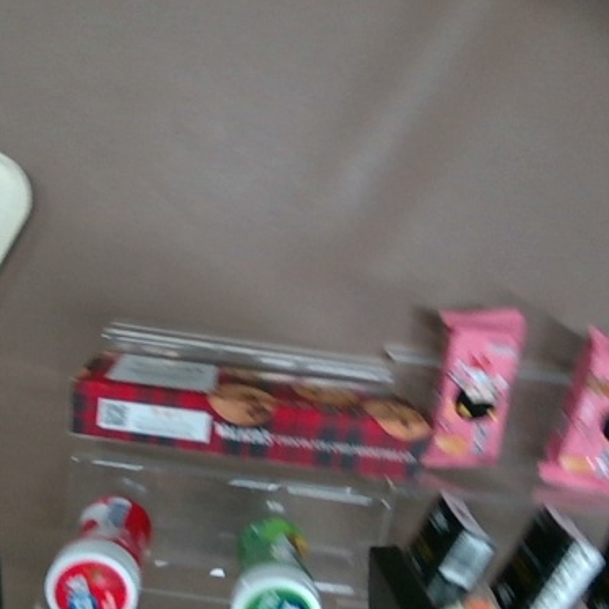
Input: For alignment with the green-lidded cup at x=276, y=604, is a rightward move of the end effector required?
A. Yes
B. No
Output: A
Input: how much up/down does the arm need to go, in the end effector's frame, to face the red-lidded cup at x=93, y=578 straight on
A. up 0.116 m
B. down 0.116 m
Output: B
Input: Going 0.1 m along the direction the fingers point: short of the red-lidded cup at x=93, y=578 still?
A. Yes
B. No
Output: A
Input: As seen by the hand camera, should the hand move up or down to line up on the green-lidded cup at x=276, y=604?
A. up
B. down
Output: B
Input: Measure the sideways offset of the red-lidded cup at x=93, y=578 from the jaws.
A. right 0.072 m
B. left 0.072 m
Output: B
